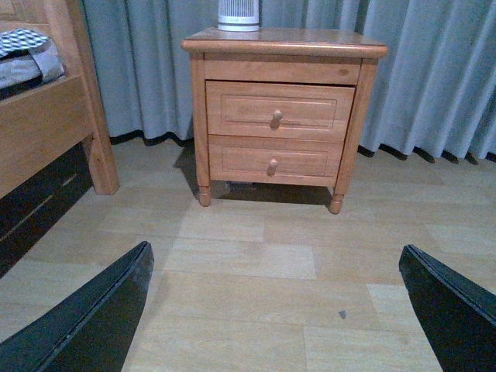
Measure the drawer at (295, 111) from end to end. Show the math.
Real span ≈ 36.3 cm
Opposite edges: (207, 108), (349, 114)
Apparent span = √((349 - 207)² + (114 - 108)²) = 142 px
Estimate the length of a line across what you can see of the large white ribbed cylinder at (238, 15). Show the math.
Real span ≈ 10.9 cm
Opposite edges: (218, 15), (258, 15)
Apparent span = 258 - 218 = 40 px
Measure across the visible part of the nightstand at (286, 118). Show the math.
Real span ≈ 43.2 cm
Opposite edges: (193, 113), (363, 123)
Apparent span = √((363 - 193)² + (123 - 113)²) = 170 px
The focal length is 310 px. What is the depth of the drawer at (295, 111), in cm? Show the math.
Distance from the camera = focal length · real span / apparent span = 310 · 36.3 / 142 = 79.2 cm
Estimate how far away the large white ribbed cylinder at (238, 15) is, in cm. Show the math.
Distance from the camera = focal length · real span / apparent span = 310 · 10.9 / 40 = 84.5 cm
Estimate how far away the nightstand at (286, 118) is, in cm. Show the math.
Distance from the camera = focal length · real span / apparent span = 310 · 43.2 / 170 = 78.8 cm
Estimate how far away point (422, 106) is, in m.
1.13
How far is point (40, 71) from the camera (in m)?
0.69
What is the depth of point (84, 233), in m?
0.84
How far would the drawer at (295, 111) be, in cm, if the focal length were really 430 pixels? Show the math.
Distance from the camera = focal length · real span / apparent span = 430 · 36.3 / 142 = 109.9 cm
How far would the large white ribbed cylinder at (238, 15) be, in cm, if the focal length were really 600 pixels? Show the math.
Distance from the camera = focal length · real span / apparent span = 600 · 10.9 / 40 = 163.5 cm
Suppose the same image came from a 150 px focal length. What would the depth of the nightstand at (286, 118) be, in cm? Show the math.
Distance from the camera = focal length · real span / apparent span = 150 · 43.2 / 170 = 38.1 cm
